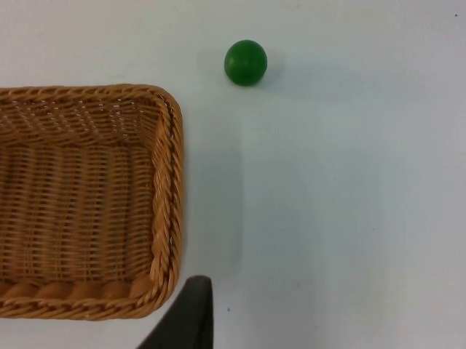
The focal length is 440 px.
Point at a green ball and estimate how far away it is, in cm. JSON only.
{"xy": [245, 63], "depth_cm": 42.9}
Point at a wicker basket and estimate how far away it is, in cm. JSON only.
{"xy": [91, 155], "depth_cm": 41.6}
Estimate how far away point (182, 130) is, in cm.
37.6
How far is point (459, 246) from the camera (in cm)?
39.5
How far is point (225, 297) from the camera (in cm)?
37.7
